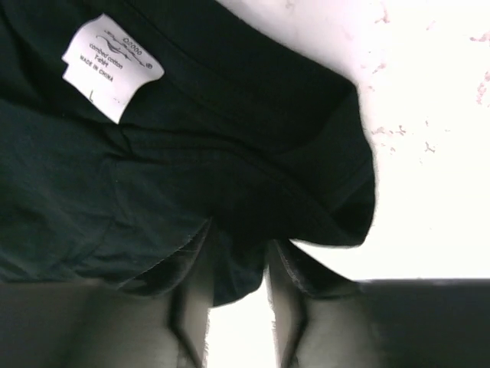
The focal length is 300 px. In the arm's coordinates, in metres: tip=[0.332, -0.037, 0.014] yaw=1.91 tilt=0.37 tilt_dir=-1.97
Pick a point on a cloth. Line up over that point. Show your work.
Cloth: at (246, 139)
Where the gripper would land: (239, 226)
Error right in the picture: about 0.005 m
Error up in the picture: about 0.049 m
Picture right, in the arm's axes = (cos(yaw), sin(yaw)) = (cos(1.91), sin(1.91)) = (-0.333, 0.943)
Picture up, in the arm's axes = (-sin(yaw), cos(yaw)) = (-0.943, -0.333)
Move = error right * picture right + error up * picture up = 0.005 * (-0.333, 0.943) + 0.049 * (-0.943, -0.333) = (-0.048, -0.012) m
New position = tip + move = (0.332, -0.037) + (-0.048, -0.012) = (0.284, -0.049) m
Distance to move = sqrt((-0.048)^2 + (-0.012)^2) = 0.049 m
Lined up before the move (within 0.02 m)? 0.049 >= 0.02, so no
